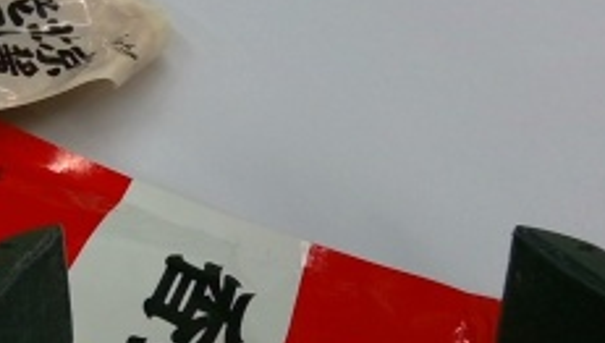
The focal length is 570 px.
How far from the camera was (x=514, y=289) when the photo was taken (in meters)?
0.10

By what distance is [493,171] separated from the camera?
0.22 m

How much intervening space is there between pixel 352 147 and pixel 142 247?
0.298ft

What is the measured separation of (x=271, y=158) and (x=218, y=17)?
7.8cm

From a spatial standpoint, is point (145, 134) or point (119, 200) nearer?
point (119, 200)

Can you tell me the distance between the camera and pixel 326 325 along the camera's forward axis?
6.11 inches

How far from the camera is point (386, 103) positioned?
0.23m

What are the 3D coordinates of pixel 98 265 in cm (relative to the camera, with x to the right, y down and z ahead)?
(-5.1, 2.3, 13.6)

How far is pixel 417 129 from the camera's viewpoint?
0.23 meters

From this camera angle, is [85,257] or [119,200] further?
[119,200]

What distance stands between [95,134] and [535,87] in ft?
0.62

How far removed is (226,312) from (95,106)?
89 millimetres

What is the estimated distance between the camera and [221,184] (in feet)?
0.60

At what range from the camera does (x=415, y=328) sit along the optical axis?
16.1 centimetres

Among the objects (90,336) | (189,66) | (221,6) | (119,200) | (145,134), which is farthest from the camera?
(221,6)

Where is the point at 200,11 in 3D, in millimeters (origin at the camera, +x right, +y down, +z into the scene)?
(-43, -66, 239)

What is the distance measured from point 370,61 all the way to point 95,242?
5.82 inches

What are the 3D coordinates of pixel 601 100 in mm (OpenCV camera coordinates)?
(131, -31, 272)

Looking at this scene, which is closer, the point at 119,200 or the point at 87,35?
the point at 119,200

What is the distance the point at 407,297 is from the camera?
16.8 centimetres

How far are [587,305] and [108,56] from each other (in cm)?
16.1

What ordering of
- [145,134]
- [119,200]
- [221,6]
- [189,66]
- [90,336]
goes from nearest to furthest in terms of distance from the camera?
1. [90,336]
2. [119,200]
3. [145,134]
4. [189,66]
5. [221,6]

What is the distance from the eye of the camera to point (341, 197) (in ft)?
0.63
